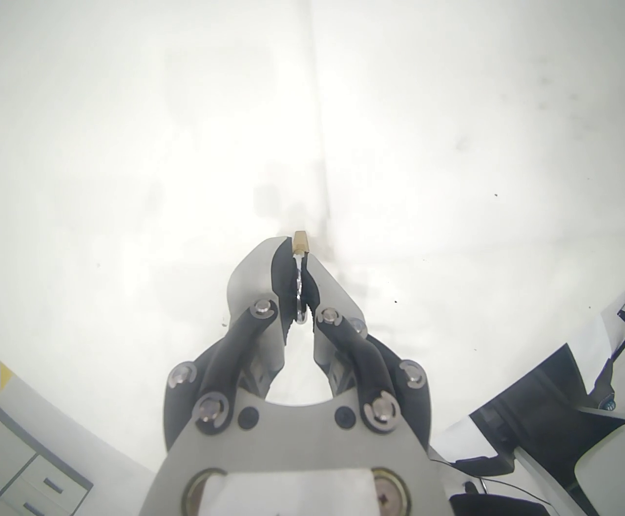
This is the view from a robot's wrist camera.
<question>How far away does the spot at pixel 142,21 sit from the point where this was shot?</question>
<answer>~12.9 cm</answer>
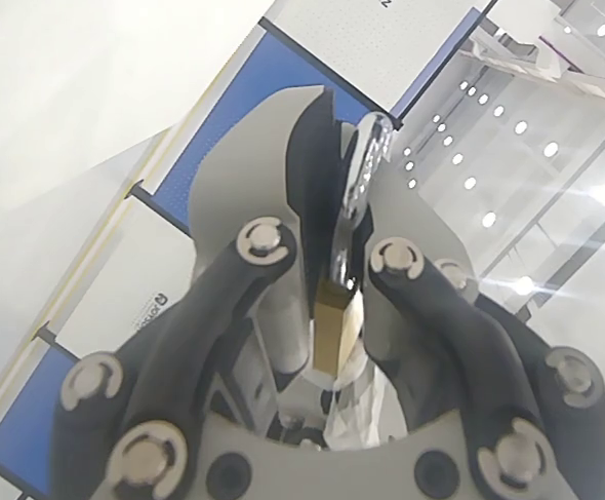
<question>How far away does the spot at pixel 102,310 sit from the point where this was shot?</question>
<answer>~470.5 cm</answer>
